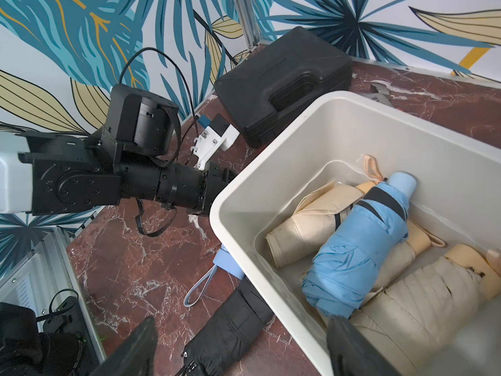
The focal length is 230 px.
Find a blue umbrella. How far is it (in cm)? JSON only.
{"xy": [339, 280], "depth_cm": 22.6}
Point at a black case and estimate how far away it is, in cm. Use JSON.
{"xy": [267, 90], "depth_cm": 43.9}
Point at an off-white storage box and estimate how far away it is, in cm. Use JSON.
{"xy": [488, 199], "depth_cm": 20.6}
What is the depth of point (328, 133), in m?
0.300
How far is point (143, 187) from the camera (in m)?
0.287
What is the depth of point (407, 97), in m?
0.405
